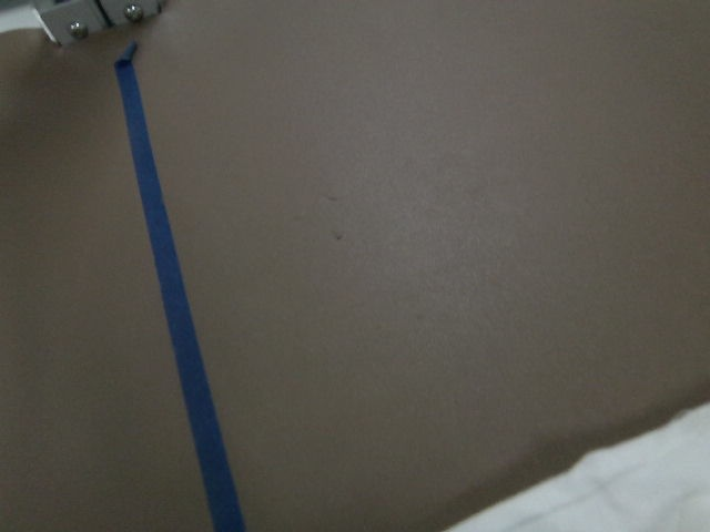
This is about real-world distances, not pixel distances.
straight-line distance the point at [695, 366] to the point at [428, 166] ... 133 millimetres
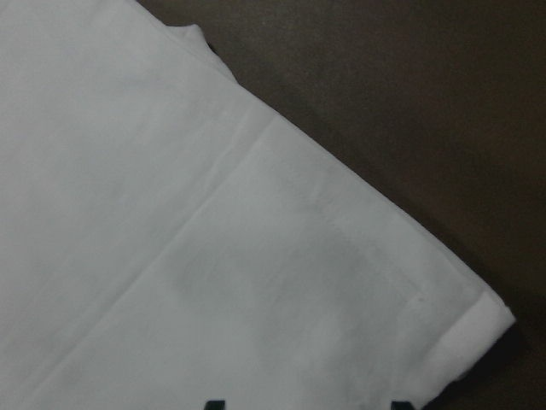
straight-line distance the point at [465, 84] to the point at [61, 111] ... 222 millimetres
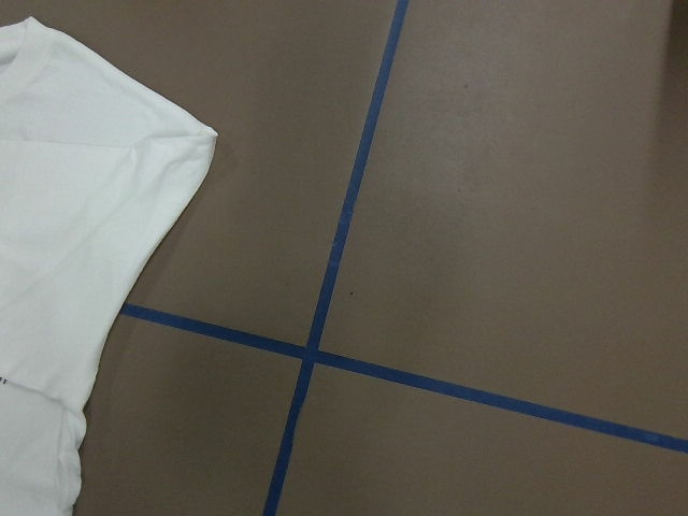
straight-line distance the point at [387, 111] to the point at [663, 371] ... 318 millimetres
